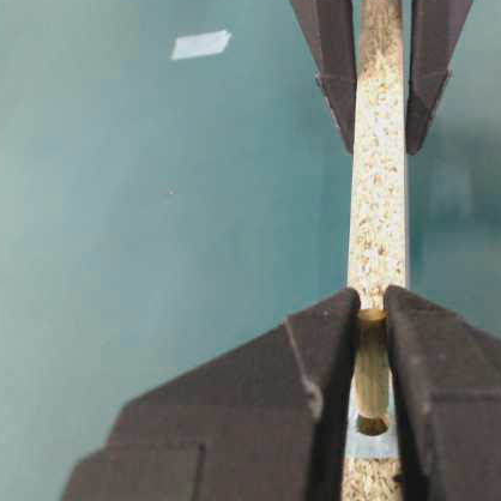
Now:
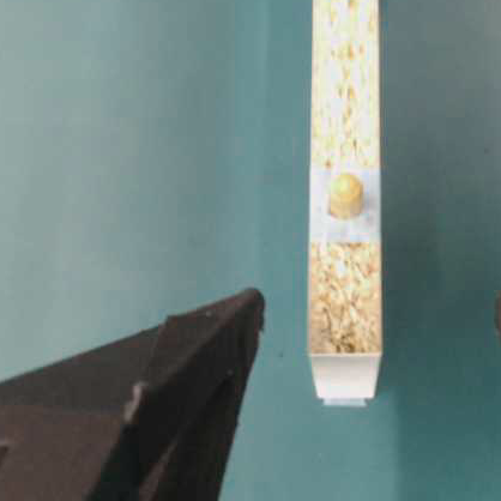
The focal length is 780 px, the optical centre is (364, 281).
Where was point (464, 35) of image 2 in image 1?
[490, 272]
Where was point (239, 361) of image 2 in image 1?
on the gripper
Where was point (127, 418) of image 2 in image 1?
on the gripper
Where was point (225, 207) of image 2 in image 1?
hidden
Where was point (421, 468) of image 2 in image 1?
out of view
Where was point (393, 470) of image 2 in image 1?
out of view
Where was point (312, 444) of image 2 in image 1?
out of view
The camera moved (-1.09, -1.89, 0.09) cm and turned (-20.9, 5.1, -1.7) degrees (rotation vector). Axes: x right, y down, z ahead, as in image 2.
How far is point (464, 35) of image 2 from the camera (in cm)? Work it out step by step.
Match in image 1: (490, 272)
Lens distortion: small
With the camera's turn undone = (490, 272) rotated by (20.9, -5.1, 1.7) degrees = (430, -22)
Shift in y = -22 − 35 = -57 px
Pixels from centre = -22 − 281 = -303 px
Depth = (focal length × move down − pixels from centre × move ahead) ÷ shift = (780 × (-1.89) − (-303) × 0.09) ÷ (-57) = (-1474.2 − (-27.27)) ÷ (-57) = -1446.93 ÷ (-57) = 25.4 cm
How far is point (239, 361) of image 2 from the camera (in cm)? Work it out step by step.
Match in image 1: it moves with the camera, so can't triangulate
Depth by eye ≈ 14.2 cm
